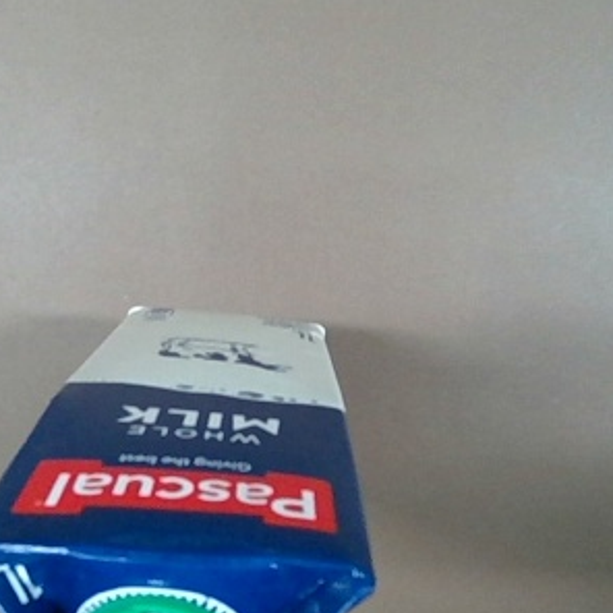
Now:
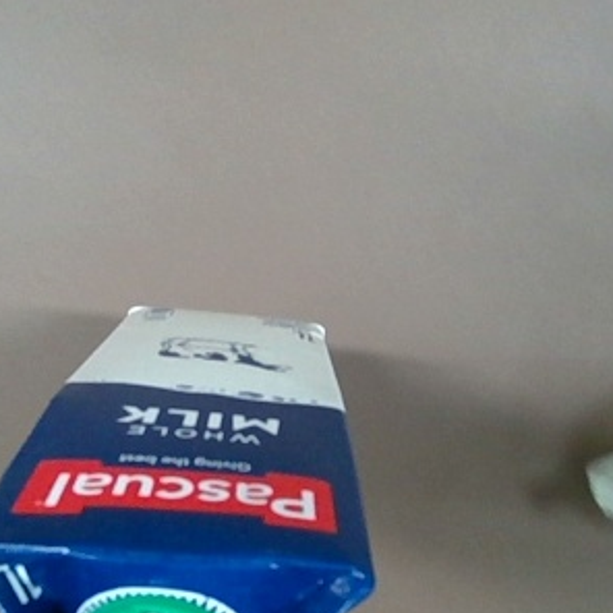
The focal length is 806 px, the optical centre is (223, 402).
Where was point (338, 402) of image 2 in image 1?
moved
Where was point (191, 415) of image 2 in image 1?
moved
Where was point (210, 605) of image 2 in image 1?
moved
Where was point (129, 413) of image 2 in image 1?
moved
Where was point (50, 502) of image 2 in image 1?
moved
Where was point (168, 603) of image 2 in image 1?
moved
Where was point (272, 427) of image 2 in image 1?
moved
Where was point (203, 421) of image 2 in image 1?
moved
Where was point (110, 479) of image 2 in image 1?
moved
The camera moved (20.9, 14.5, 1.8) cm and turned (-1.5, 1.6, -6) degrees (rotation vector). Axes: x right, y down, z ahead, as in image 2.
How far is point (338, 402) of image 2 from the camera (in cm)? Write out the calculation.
Match in image 1: it moved, so can't triangulate
Depth ≈ 18.2 cm
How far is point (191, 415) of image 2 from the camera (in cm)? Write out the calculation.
Match in image 1: it moved, so can't triangulate
Depth ≈ 16.8 cm
